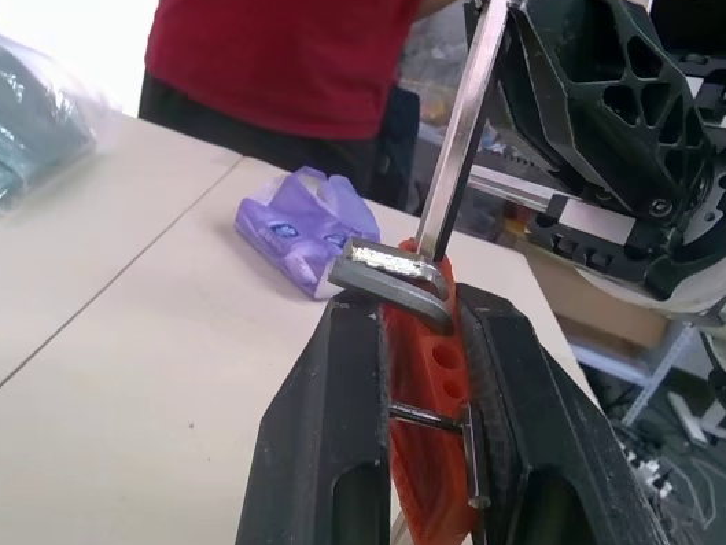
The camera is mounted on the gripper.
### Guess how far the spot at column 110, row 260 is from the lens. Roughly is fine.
0.39 m or so.

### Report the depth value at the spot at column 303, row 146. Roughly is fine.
It's roughly 0.84 m from the lens.

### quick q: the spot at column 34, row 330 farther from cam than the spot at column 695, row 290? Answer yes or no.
Yes

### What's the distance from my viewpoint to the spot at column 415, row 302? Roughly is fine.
Roughly 0.09 m from the viewpoint.

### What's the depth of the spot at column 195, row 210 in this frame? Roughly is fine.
I'd say 0.50 m.

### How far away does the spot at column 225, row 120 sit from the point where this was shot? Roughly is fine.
Close to 0.82 m.

